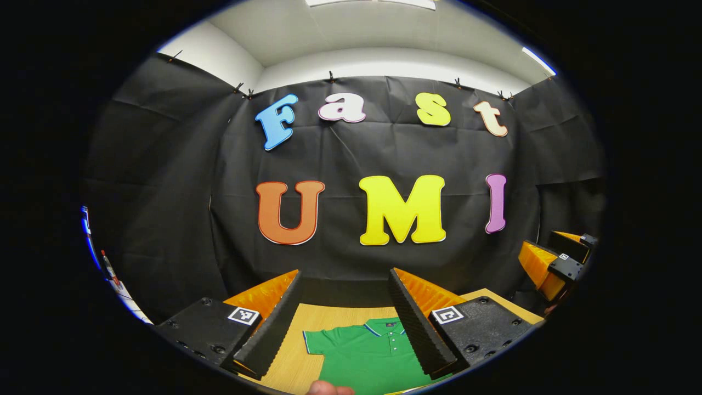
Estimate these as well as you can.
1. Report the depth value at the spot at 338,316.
I'd estimate 0.543 metres.
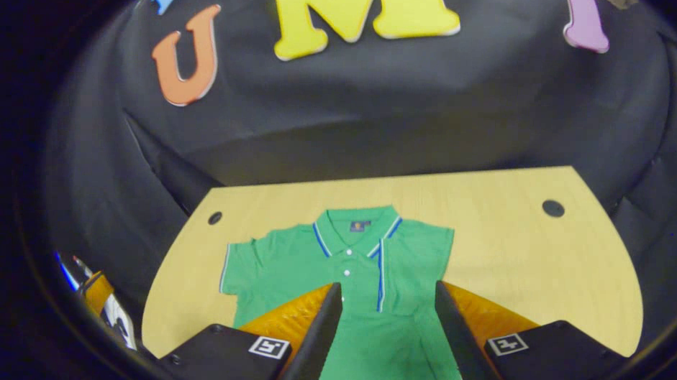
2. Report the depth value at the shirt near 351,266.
I'd estimate 0.376 metres.
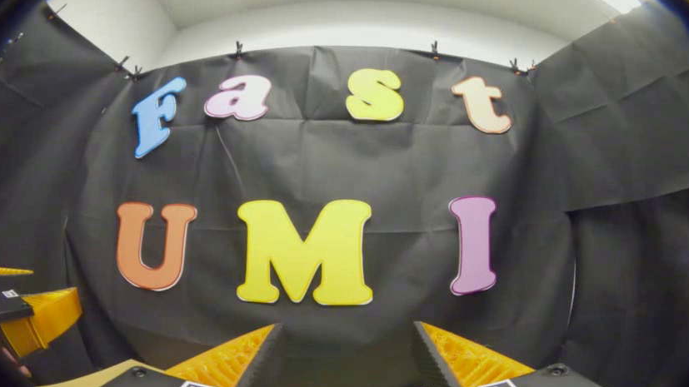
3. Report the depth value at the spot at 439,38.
I'd estimate 1.615 metres.
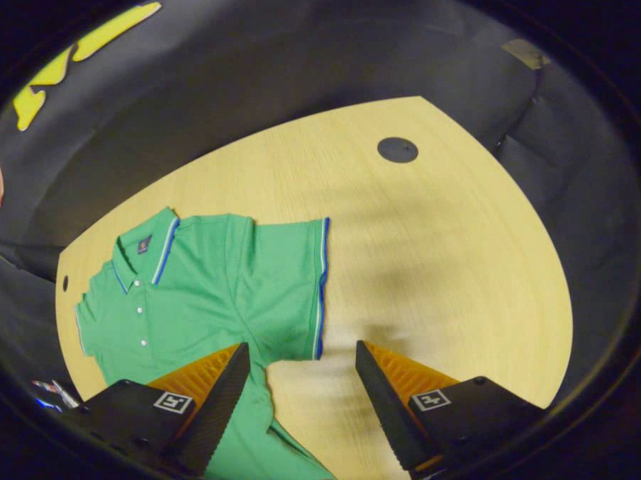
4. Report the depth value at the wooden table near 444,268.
I'd estimate 0.196 metres.
